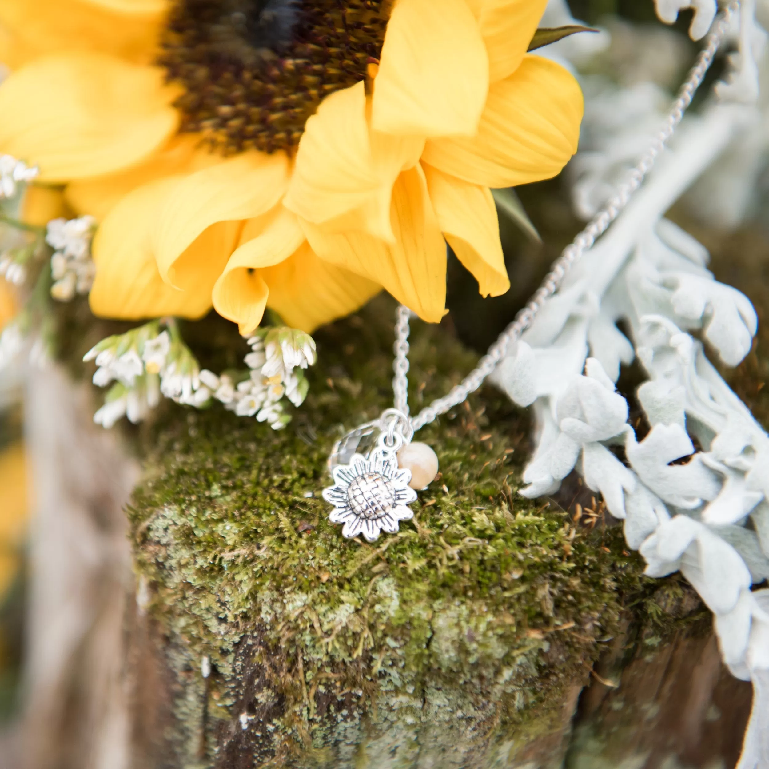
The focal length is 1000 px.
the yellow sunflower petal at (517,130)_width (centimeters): 2
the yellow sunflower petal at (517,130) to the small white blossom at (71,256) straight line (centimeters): 9
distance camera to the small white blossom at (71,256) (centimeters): 20
